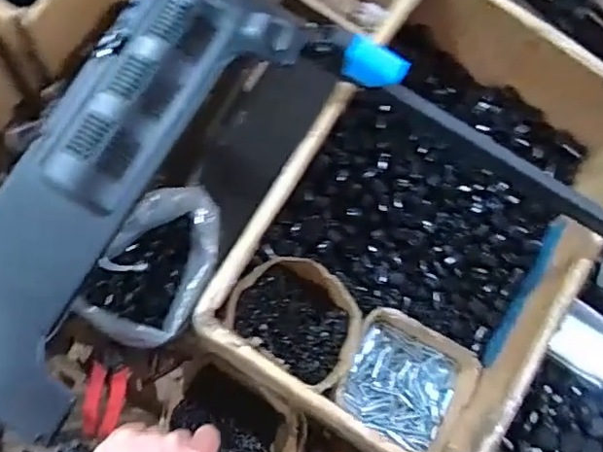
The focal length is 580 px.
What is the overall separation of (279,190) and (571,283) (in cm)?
34.5

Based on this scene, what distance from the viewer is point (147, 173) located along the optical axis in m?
0.552

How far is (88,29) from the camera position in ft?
2.059

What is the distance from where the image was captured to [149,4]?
22.95 inches

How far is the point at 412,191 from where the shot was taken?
816mm

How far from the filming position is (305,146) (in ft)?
2.110

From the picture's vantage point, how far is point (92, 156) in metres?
0.537

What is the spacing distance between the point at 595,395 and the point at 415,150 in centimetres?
39.9

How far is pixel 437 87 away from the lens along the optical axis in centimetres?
85.7

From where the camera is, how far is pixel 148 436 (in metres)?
0.470

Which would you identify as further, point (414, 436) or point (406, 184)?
point (406, 184)

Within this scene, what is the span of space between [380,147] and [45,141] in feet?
1.479

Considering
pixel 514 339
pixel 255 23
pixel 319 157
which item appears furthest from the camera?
pixel 319 157

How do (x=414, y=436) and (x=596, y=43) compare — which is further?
(x=596, y=43)

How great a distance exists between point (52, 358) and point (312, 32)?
509 millimetres

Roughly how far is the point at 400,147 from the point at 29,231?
1.730ft

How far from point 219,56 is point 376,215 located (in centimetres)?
31.6

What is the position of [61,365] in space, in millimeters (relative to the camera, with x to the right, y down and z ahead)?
(-320, 187, 725)

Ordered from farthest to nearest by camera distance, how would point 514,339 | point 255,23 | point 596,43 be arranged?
point 596,43 → point 514,339 → point 255,23

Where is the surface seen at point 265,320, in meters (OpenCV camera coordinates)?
(-0.049, 0.124, 0.735)

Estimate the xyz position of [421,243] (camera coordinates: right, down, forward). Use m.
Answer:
(0.161, 0.027, 0.811)

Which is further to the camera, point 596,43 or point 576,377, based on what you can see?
point 596,43

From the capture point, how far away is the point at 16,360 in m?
0.507
